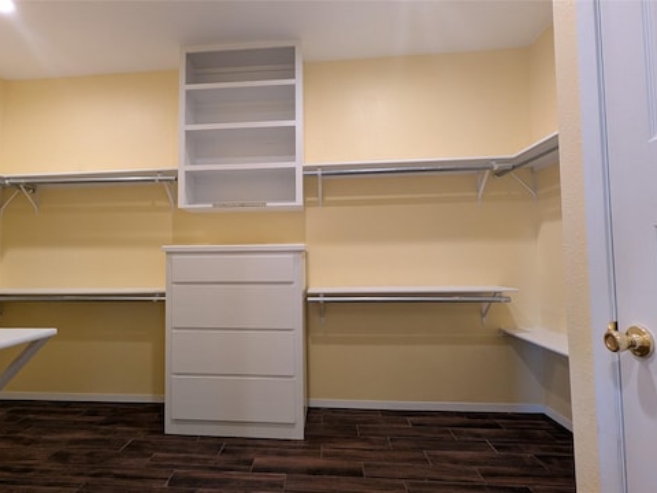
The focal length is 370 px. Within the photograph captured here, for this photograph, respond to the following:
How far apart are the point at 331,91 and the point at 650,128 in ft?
7.45

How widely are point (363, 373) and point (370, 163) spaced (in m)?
1.46

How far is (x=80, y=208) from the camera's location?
266cm

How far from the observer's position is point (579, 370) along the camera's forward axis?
3.16 ft

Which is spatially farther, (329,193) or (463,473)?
(329,193)

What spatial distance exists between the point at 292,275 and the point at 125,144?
174 centimetres

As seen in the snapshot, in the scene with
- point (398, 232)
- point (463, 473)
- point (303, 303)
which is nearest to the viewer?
point (463, 473)

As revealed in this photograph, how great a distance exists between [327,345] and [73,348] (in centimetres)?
195

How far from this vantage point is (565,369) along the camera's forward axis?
238cm

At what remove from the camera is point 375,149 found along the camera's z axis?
2.74 meters

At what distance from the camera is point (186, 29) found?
7.47 feet

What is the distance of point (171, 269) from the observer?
220 cm

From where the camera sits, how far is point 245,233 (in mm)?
2681

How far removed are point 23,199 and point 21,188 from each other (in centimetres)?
13

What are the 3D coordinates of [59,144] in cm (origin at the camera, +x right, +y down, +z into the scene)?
(-213, -81, 268)

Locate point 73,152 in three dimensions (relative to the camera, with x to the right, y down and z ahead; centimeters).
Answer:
(-201, -74, 268)

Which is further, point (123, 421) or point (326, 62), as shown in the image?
point (326, 62)

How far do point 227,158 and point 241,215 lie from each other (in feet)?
1.41

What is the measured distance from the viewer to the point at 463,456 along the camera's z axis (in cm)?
205

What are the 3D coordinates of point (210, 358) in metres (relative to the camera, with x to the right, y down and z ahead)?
(-0.73, 0.68, 2.17)

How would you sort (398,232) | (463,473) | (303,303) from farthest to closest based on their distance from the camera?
(398,232), (303,303), (463,473)

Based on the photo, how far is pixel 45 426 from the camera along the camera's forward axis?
7.18 ft

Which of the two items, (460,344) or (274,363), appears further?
(460,344)
